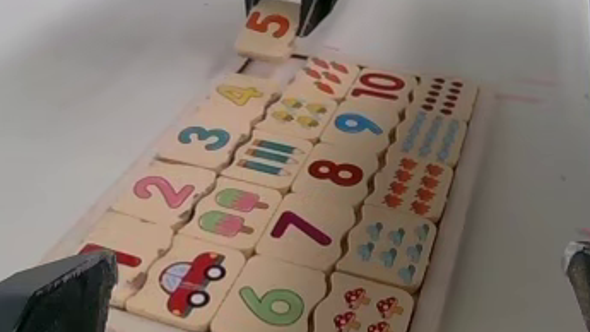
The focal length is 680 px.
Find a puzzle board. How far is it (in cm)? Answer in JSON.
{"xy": [283, 233], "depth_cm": 23.8}
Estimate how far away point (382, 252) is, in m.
0.232
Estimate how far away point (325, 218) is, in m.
0.245
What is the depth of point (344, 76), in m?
0.326
